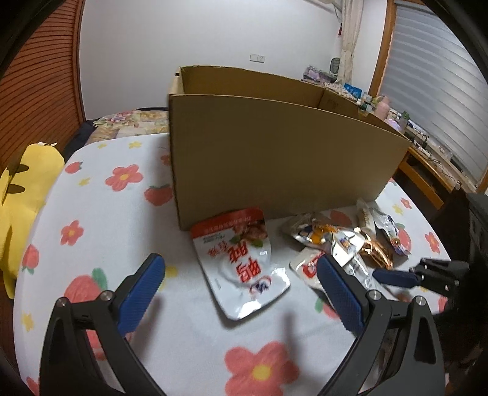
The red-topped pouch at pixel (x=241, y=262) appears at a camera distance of 5.6 inches.
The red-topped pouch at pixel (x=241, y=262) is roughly 2.3 inches across.
